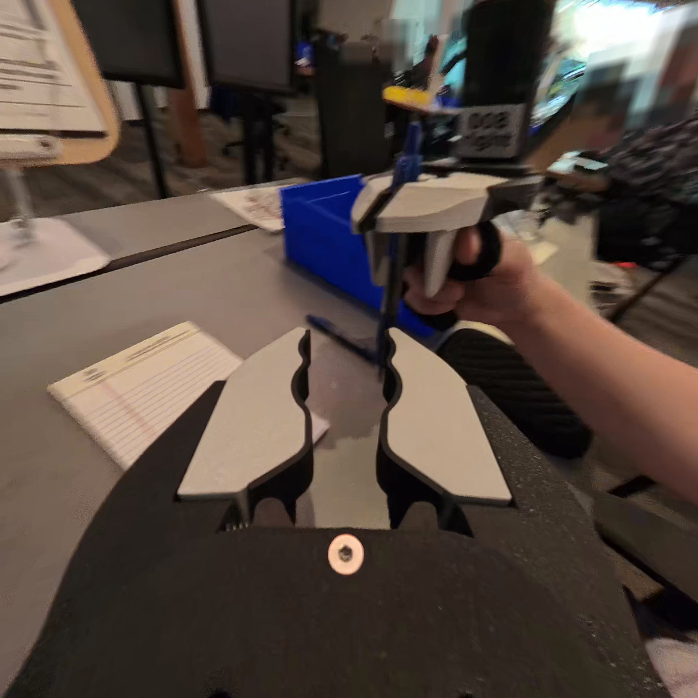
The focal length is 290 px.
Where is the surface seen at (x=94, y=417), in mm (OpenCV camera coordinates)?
(-208, 56, 239)

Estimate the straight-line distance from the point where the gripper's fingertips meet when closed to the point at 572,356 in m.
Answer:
0.188

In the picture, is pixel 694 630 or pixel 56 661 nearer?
pixel 56 661

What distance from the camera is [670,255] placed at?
155.5 cm

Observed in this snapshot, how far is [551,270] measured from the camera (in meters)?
0.740

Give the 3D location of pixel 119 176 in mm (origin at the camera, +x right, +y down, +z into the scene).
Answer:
(-1733, -1303, 2207)

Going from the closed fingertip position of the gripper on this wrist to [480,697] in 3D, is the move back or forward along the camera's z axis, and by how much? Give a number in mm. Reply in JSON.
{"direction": "back", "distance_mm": 108}

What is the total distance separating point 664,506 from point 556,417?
1384 mm

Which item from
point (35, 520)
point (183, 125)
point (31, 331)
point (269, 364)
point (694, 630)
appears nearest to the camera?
point (269, 364)

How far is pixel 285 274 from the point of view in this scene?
0.443m

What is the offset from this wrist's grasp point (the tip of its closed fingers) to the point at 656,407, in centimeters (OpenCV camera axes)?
(21.9, 4.9, 6.4)

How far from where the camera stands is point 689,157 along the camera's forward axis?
141.1 cm

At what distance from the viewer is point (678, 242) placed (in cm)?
148.7

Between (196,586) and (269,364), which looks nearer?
(196,586)

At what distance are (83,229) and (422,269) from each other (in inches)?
19.77

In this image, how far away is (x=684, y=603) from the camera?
0.362 meters

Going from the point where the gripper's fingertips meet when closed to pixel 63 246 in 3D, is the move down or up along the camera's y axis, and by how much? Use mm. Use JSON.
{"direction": "up", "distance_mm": 126}

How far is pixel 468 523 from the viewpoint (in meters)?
0.058

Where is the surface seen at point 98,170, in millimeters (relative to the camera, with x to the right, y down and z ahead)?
(-1896, -1354, 2218)

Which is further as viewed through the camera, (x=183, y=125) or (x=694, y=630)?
(x=183, y=125)

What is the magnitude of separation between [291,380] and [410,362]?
42 mm

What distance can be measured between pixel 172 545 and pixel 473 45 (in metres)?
0.260

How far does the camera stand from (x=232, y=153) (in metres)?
3.093

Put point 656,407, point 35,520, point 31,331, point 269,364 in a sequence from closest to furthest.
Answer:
point 269,364
point 35,520
point 656,407
point 31,331

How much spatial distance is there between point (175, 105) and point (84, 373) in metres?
3.003

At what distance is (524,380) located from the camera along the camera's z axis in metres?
0.342

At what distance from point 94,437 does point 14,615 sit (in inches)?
4.09
